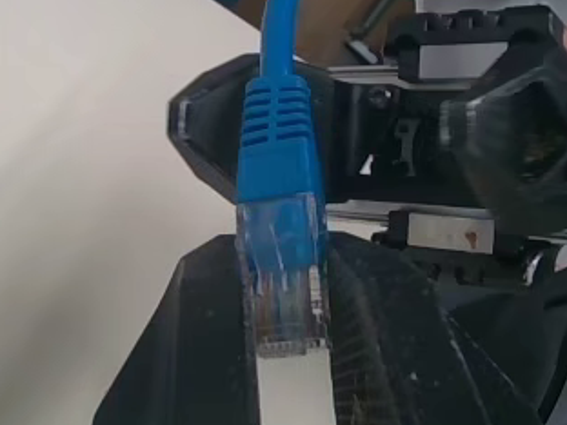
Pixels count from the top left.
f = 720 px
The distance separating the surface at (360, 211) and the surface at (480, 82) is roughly 6.5 centimeters.
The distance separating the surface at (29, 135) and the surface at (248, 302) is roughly 27.5 centimeters.
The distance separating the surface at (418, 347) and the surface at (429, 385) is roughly 0.5 centimeters.
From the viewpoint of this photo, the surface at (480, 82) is 11.8 centimeters away.
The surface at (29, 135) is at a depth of 32.9 centimeters.
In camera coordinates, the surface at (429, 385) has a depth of 6.7 centimeters.
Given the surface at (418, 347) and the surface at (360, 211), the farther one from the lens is the surface at (360, 211).
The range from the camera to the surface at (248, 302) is 8.4 centimeters.
